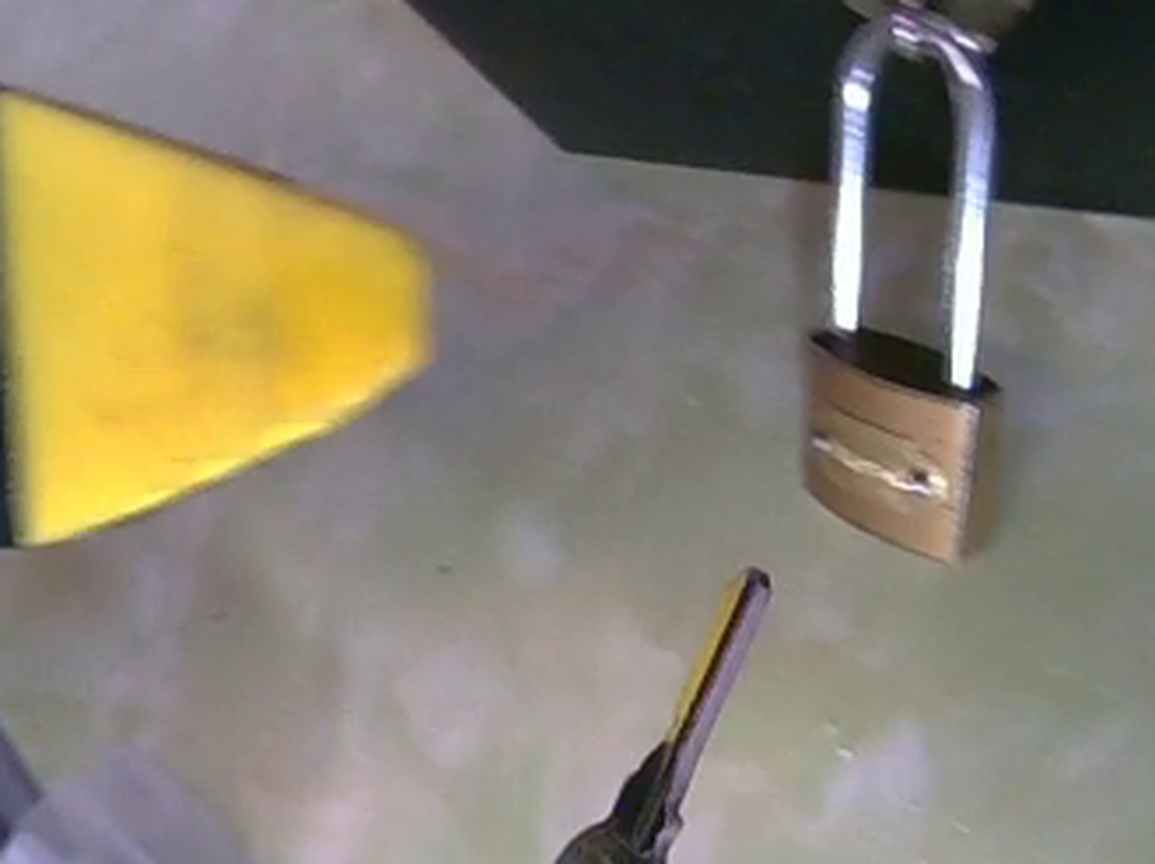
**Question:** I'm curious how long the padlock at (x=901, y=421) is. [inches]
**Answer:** approx. 2.9 inches

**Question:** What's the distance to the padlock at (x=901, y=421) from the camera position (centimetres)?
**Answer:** approx. 18.7 centimetres

